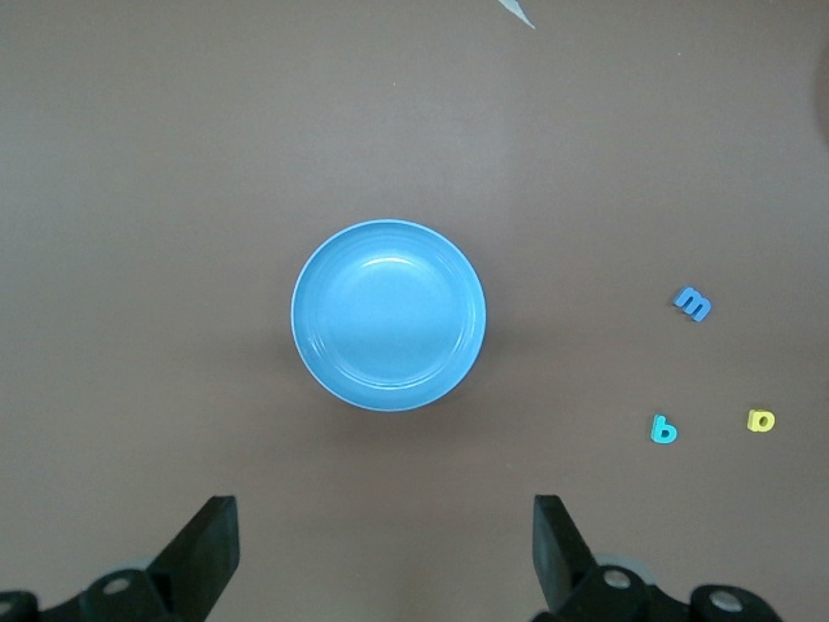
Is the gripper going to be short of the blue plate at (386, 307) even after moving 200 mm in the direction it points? Yes.
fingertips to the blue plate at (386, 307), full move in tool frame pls You'd move 24 mm left, 39 mm up and 369 mm forward.
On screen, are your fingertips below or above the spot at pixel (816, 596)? In the frame, the fingertips are above the spot at pixel (816, 596).
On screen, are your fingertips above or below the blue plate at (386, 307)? In the shot, the fingertips are below the blue plate at (386, 307).
